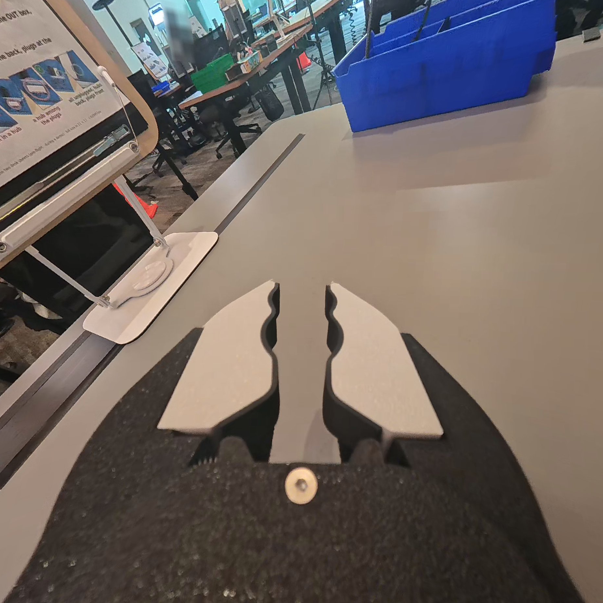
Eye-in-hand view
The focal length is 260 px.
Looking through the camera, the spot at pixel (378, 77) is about 42.0 cm away.
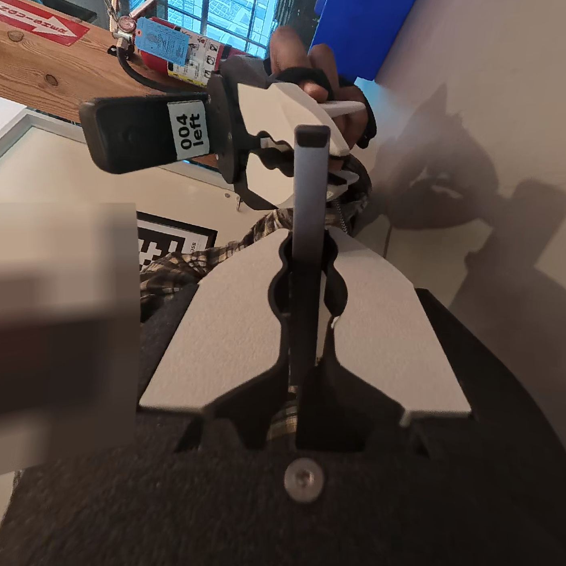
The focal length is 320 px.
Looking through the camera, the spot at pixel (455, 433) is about 6.0 cm away.
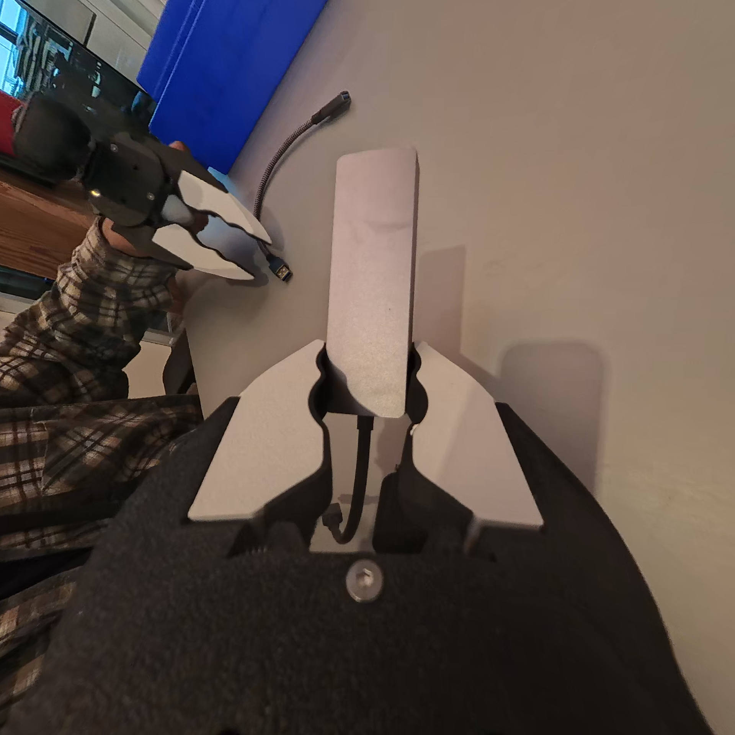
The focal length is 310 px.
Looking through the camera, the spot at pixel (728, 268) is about 13.3 cm away.
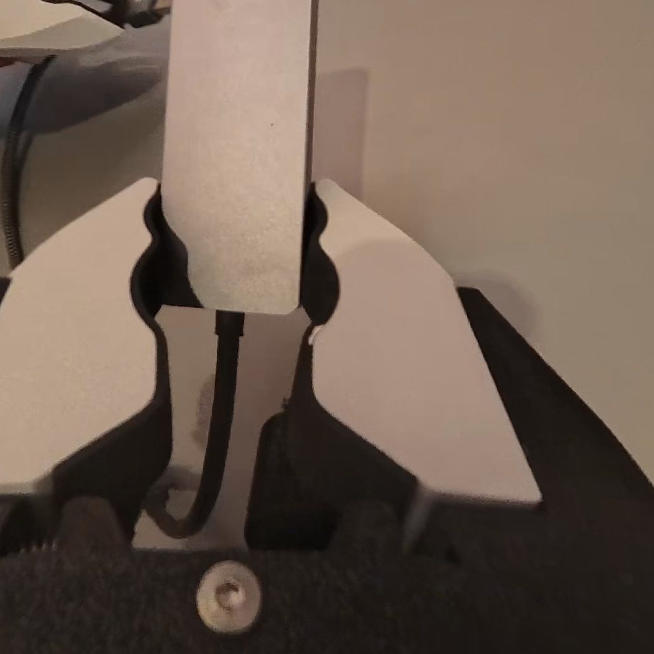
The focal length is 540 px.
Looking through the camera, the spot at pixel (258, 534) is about 20.5 cm away.
